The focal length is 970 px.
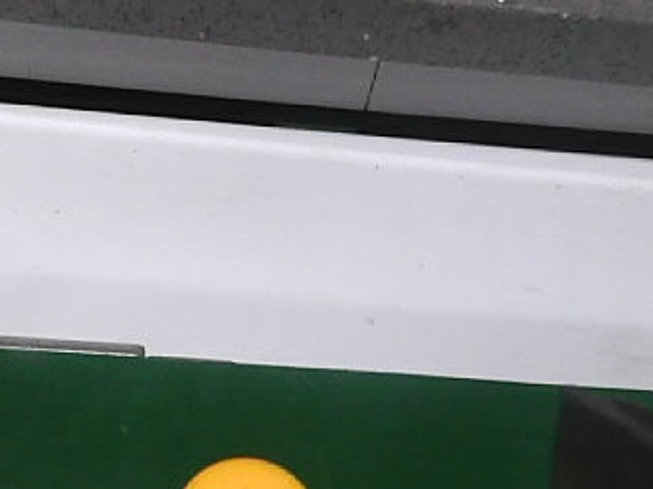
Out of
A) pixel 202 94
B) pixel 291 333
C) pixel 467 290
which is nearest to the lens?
pixel 291 333

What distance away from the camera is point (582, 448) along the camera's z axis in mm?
107

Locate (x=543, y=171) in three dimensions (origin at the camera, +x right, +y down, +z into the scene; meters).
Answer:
(0.114, -0.039, 0.525)

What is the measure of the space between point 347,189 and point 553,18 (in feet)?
0.414

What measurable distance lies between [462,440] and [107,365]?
128 millimetres

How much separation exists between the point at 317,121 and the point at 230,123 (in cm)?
4.7

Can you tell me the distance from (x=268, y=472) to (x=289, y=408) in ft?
0.257

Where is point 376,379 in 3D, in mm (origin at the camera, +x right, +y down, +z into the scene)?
(18, 49, 355)

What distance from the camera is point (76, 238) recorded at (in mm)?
453

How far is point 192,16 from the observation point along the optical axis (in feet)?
1.487

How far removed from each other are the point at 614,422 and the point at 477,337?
35.7cm

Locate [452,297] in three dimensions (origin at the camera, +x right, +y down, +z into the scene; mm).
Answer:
(59, 25, 466)

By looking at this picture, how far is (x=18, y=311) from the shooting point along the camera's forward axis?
42.5 cm

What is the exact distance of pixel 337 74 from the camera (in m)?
0.497

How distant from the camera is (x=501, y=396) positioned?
0.359 meters

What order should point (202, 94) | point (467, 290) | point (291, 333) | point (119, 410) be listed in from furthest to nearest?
point (202, 94) > point (467, 290) > point (291, 333) > point (119, 410)

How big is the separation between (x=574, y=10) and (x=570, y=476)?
0.381 metres

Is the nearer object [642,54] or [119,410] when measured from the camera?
[119,410]

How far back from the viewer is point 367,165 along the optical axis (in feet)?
1.669

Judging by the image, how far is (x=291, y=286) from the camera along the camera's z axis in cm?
45.6

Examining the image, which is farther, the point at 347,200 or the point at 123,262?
the point at 347,200

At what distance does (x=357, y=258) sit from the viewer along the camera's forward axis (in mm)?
472

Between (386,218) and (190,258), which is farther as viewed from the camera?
(386,218)
